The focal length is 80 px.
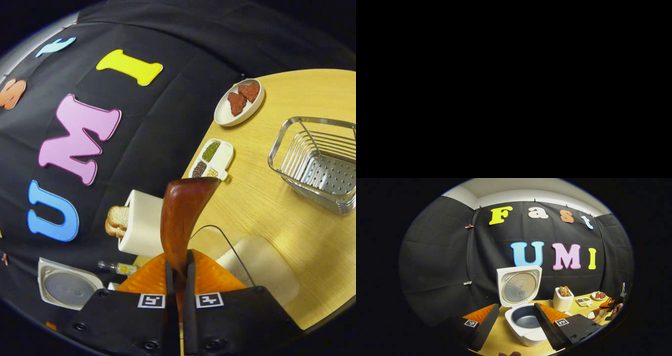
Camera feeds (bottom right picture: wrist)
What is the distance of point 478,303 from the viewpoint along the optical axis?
0.821m

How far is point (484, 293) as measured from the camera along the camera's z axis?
0.848 metres

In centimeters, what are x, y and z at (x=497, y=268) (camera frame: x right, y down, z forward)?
(-16.9, -0.2, 80.0)

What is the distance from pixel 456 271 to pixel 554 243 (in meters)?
1.050

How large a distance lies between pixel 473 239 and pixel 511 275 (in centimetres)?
77.8

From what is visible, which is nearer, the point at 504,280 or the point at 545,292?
the point at 504,280

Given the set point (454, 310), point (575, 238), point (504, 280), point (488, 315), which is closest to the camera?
point (488, 315)

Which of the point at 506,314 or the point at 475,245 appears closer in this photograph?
the point at 506,314

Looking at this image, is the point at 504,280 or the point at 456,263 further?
the point at 456,263

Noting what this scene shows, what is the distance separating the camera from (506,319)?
31.2 cm

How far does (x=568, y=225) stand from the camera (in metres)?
0.628

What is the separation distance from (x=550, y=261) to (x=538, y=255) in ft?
0.479

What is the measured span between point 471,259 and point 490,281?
362mm

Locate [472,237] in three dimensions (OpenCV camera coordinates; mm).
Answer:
(-507, -423, 794)

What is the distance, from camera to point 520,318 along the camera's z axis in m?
0.384

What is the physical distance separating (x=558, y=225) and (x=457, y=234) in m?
1.110

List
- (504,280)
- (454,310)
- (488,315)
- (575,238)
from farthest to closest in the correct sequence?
(575,238) > (454,310) > (504,280) > (488,315)

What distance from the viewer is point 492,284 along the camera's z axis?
2.774ft

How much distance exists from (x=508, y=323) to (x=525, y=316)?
143mm

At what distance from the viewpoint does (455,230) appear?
0.576 meters

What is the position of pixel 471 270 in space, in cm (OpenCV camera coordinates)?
(-48.3, 2.6, 80.5)

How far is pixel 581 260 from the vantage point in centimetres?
64.6

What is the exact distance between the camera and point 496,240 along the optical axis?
78.6 centimetres
